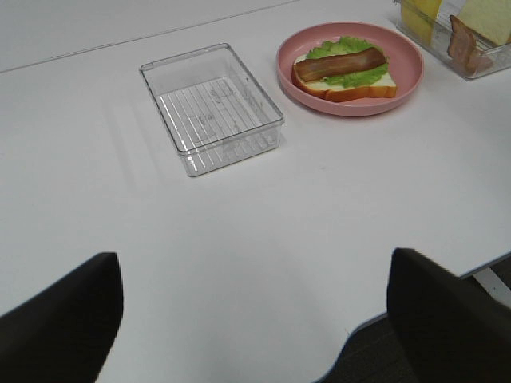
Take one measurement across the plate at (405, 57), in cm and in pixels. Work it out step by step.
Real span ~ 20.3 cm
Edges: (277, 69), (423, 69)
Apparent span = 423 - 277 = 146 px
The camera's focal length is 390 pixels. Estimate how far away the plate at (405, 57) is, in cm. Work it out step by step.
Depth = focal length * real span / apparent span = 390 * 20.3 / 146 = 54.2 cm
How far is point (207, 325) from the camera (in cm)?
35.5
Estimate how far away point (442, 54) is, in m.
0.61
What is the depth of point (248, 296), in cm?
37.1
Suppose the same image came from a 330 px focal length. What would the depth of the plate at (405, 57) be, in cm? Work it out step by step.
Depth = focal length * real span / apparent span = 330 * 20.3 / 146 = 45.9 cm
